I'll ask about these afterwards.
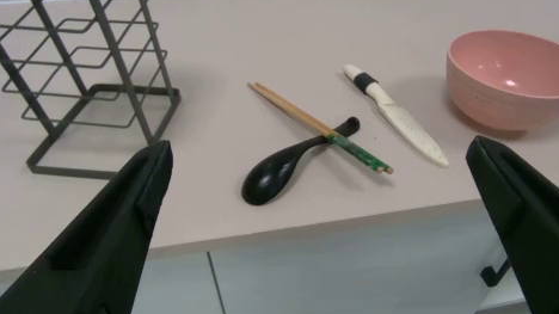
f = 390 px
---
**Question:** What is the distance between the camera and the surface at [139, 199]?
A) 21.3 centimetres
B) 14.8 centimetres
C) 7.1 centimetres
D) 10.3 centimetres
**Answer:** D

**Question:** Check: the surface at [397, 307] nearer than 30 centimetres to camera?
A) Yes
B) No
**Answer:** B

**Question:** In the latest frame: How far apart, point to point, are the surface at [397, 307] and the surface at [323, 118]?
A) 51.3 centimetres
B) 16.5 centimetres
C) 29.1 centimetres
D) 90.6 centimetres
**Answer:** C

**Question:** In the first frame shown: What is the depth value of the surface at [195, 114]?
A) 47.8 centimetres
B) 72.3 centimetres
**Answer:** A

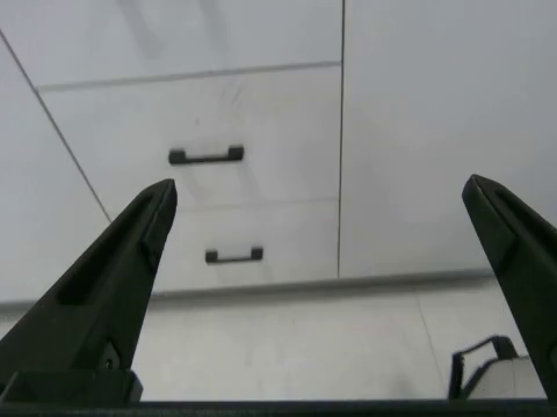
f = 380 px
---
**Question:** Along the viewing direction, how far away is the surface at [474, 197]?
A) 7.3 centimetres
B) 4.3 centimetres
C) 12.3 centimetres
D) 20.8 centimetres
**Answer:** C

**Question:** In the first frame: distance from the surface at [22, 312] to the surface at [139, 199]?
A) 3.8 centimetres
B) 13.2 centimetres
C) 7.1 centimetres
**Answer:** A

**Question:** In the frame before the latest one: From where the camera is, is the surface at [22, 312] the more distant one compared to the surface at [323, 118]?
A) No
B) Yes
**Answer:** A

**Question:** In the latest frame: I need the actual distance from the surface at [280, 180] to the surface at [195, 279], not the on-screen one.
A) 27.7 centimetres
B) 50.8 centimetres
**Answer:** A

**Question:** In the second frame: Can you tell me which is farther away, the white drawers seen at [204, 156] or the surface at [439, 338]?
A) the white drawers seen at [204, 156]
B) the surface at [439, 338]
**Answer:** B

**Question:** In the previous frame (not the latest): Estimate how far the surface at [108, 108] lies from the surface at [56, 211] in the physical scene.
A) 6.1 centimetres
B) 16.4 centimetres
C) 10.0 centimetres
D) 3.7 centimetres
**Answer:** B

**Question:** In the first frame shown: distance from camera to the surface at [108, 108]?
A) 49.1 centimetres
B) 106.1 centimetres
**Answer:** A

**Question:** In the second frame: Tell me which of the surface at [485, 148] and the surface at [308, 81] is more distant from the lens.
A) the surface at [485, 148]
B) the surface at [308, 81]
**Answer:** A

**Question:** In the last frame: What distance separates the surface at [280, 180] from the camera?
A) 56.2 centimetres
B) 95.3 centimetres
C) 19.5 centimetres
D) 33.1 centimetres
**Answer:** A

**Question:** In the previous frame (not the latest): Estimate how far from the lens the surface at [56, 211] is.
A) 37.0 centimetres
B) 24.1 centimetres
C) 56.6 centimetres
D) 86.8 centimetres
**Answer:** A

